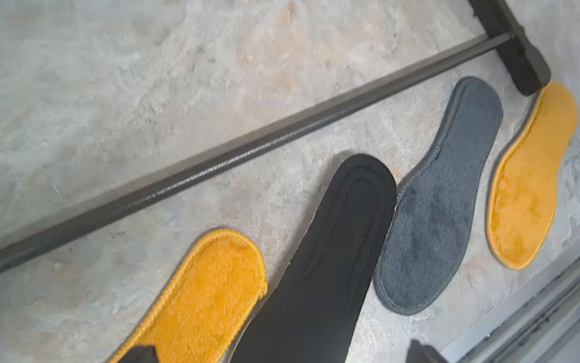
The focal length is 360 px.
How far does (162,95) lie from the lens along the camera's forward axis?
27.4 centimetres

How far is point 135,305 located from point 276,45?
0.23 metres

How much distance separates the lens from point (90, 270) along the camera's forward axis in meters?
0.24

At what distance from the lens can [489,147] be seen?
37.9 cm

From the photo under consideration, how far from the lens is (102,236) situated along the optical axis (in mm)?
244

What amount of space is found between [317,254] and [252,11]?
20.7cm

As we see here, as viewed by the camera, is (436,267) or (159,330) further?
(436,267)

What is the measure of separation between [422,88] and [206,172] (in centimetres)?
24.1

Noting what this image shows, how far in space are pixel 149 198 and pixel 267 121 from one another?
0.11m

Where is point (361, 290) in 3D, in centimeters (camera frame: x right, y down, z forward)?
(5.7, 8.0, 29.3)

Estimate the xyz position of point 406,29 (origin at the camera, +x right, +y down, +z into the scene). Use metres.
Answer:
(0.125, -0.154, 0.378)

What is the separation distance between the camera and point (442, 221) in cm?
33.7

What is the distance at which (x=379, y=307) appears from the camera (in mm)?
305

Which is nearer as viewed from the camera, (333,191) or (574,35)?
(333,191)

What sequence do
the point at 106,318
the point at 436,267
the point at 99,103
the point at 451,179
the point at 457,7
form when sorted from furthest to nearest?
the point at 457,7 → the point at 451,179 → the point at 436,267 → the point at 99,103 → the point at 106,318

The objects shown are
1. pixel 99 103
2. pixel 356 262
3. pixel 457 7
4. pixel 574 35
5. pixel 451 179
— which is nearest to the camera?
pixel 99 103

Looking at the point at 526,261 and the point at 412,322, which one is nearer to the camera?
the point at 412,322

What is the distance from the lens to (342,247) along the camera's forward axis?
0.964ft

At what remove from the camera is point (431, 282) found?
1.053 ft

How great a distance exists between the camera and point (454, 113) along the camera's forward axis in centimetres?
37.3

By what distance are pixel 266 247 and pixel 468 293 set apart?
0.20m

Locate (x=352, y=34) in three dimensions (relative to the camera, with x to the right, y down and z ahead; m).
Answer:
(0.062, -0.138, 0.350)

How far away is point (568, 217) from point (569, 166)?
0.197 ft
